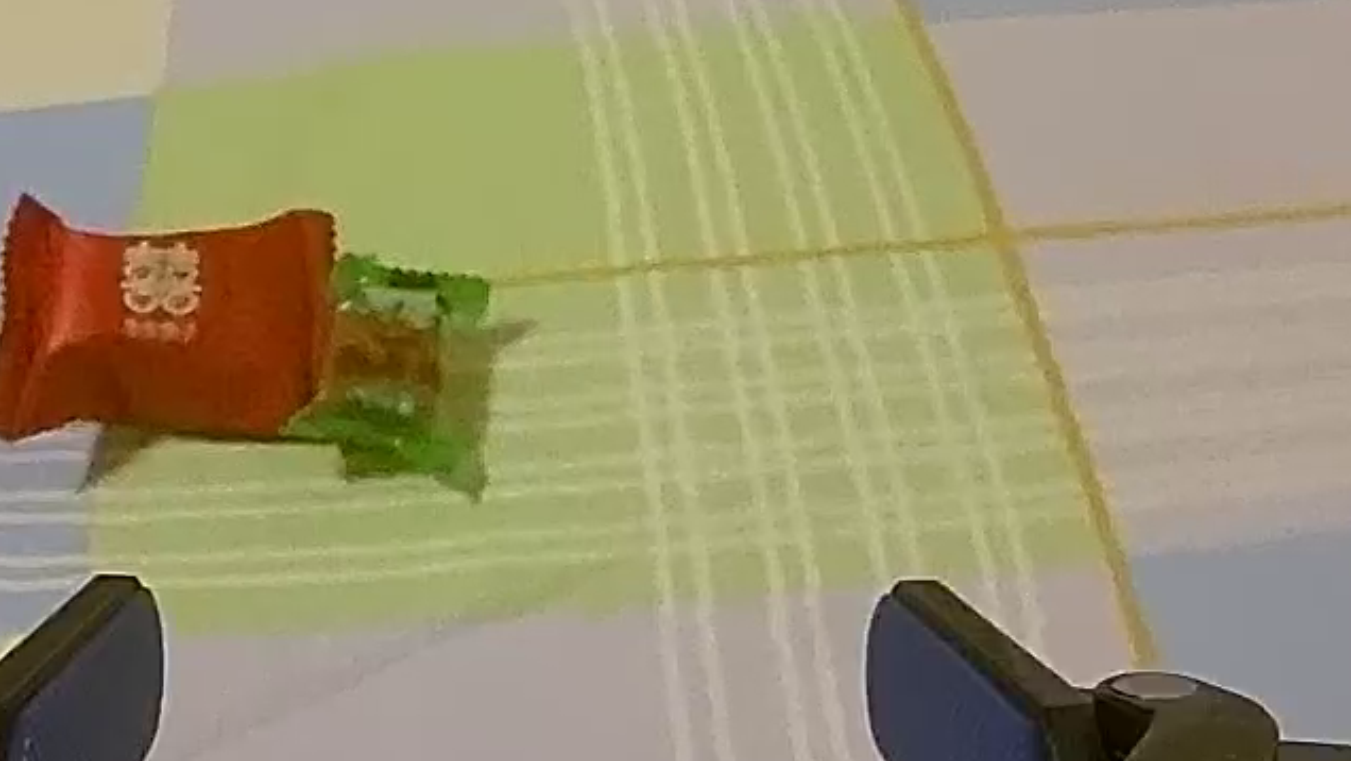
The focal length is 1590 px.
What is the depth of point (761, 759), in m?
0.228
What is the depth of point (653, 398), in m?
0.282
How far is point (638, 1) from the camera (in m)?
0.368
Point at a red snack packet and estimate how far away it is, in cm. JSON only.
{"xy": [179, 334], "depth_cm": 27.5}
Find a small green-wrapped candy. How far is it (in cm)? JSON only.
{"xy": [391, 411], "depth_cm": 27.0}
